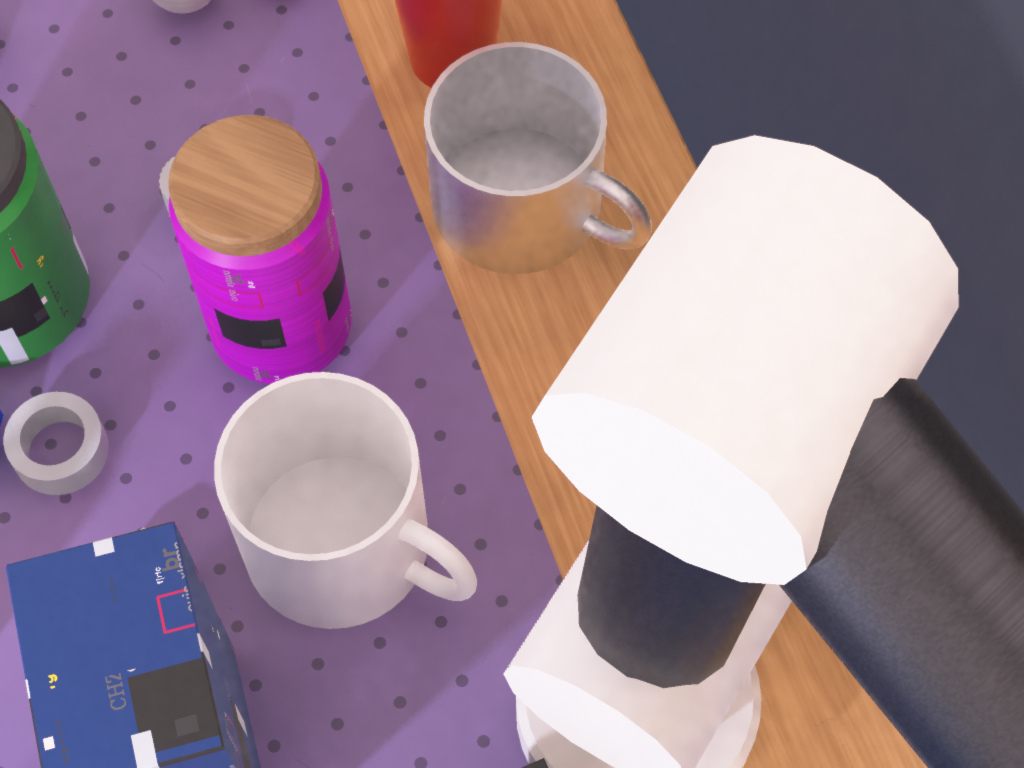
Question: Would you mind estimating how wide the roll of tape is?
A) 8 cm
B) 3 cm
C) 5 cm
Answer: C

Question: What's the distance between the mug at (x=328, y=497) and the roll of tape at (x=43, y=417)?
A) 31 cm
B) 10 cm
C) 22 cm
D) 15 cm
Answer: D

